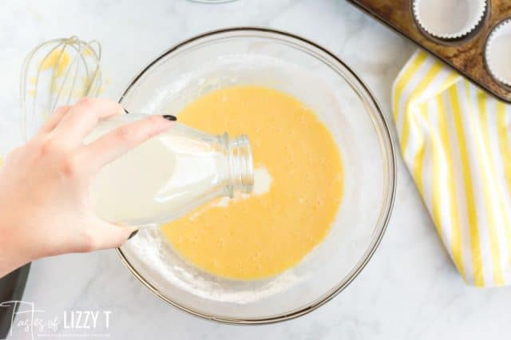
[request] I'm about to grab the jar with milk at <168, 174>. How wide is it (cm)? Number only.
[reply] 8.0
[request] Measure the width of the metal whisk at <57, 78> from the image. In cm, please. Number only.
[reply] 6.2
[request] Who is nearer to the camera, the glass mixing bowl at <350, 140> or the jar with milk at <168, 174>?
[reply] jar with milk
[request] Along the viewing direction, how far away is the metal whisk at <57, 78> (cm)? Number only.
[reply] 68.4
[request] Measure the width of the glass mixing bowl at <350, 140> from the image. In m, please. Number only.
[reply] 0.262
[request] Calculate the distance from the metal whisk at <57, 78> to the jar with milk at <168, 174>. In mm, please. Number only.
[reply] 212
